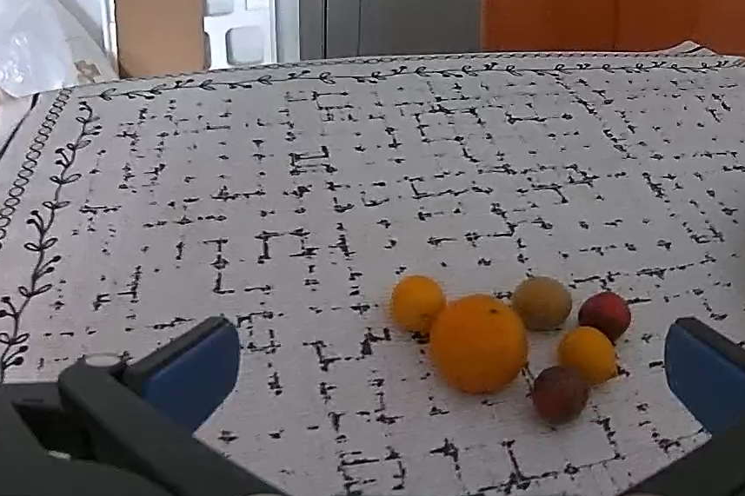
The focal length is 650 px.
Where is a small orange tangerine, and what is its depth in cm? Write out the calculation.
Pixel: (416, 303)
Endpoints: (400, 327), (430, 278)
Apparent size = sqrt((430 - 400)^2 + (327 - 278)^2) = 57 px
Real size: about 2.6 cm
Distance = focal length * real size / apparent size = 650 * 2.6 / 57 = 29.6 cm
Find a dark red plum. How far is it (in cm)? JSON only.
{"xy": [603, 316], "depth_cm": 28.9}
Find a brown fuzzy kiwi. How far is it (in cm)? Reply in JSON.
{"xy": [542, 303], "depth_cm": 29.3}
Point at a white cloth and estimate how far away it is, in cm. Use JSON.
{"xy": [375, 147], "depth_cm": 42.1}
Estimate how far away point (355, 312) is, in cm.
29.3
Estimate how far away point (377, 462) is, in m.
0.235
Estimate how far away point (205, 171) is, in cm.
38.1
